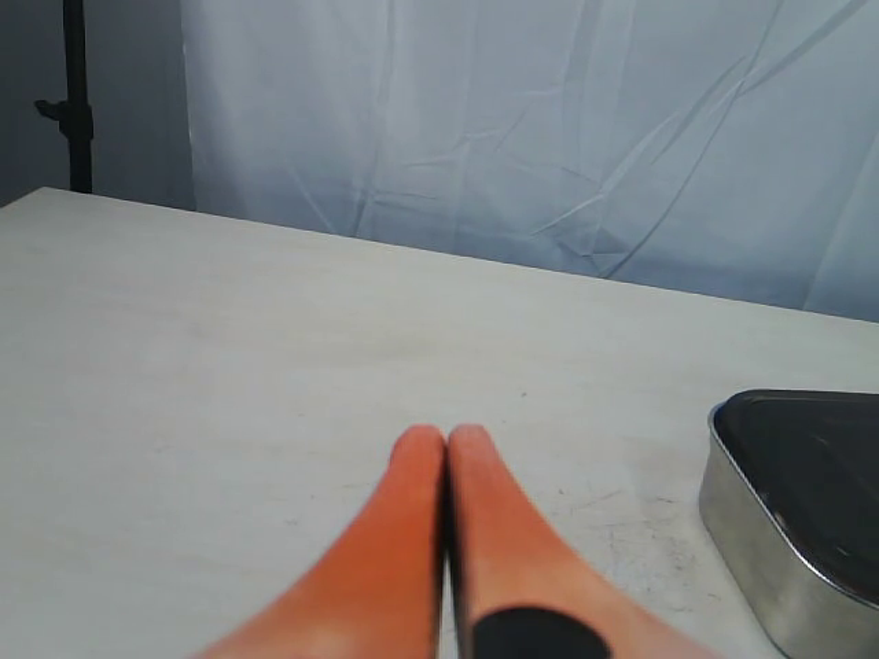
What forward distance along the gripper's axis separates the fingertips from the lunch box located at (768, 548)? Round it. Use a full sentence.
To be level with the lunch box located at (768, 548), the gripper must still advance 6 in.
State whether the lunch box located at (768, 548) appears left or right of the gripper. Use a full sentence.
In the photo, the lunch box located at (768, 548) is found to the right of the gripper.
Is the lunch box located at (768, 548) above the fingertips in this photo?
No.
